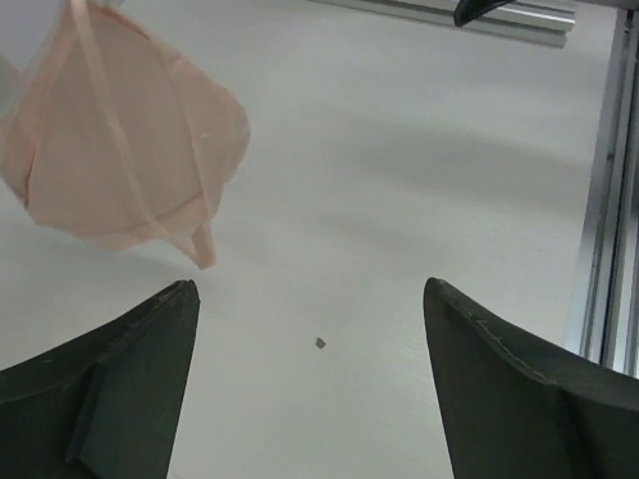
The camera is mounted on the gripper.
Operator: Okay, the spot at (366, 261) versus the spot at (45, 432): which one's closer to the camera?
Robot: spot at (45, 432)
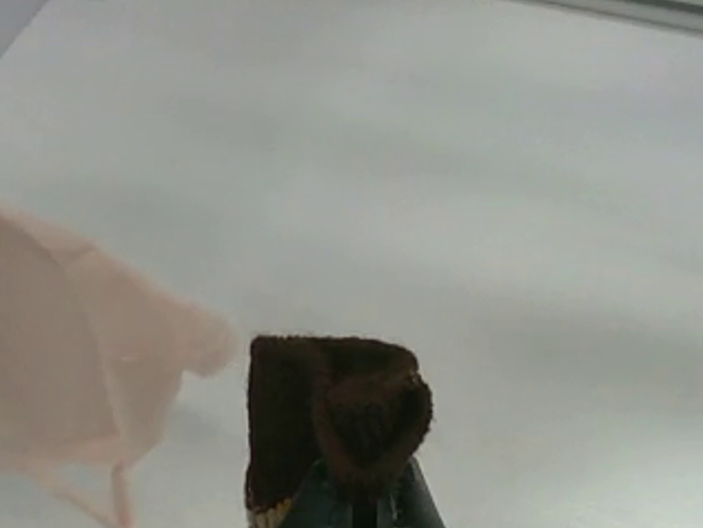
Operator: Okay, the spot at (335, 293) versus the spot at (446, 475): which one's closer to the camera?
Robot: spot at (446, 475)
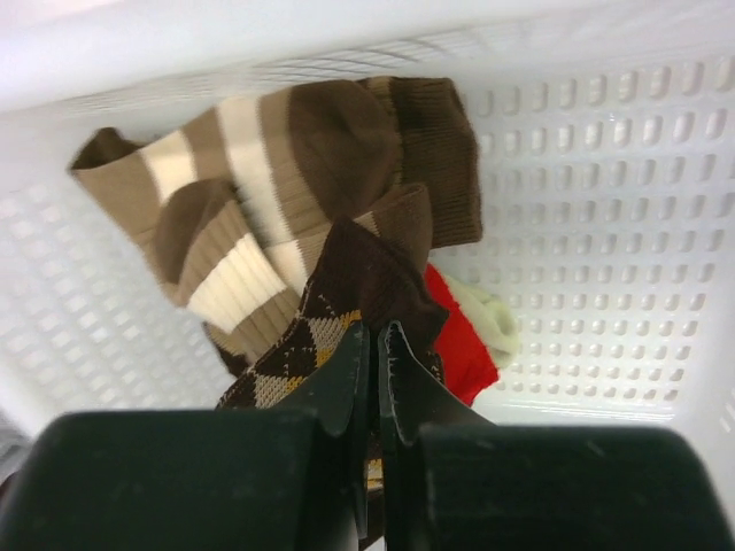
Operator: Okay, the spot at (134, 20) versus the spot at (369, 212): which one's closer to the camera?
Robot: spot at (134, 20)
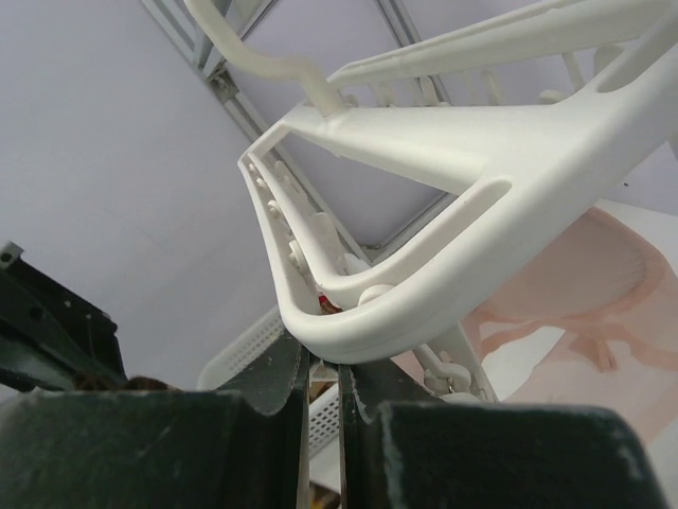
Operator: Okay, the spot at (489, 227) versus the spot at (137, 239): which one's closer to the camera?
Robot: spot at (489, 227)
